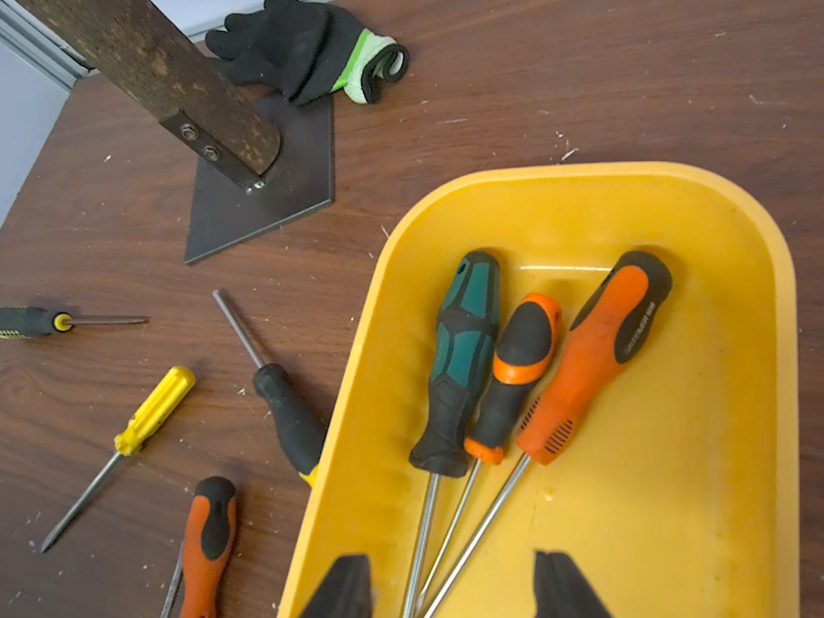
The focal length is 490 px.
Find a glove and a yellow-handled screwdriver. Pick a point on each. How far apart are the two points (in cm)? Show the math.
Glove: at (299, 48), depth ≈ 41.4 cm
Yellow-handled screwdriver: at (178, 380), depth ≈ 34.1 cm
Gap across the image ≈ 26.2 cm
Depth gap = 41.4 - 34.1 = 7.3 cm
Distance = √(gap across the image² + depth gap²) = √(26.2² + 7.3²) = 27.2 cm
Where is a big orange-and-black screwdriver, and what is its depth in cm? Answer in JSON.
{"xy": [613, 323], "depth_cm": 21.0}
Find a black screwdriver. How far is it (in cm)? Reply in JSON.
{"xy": [299, 425], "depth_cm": 27.4}
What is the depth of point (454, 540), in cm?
23.4
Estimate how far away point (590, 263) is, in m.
0.25
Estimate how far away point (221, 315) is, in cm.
37.5
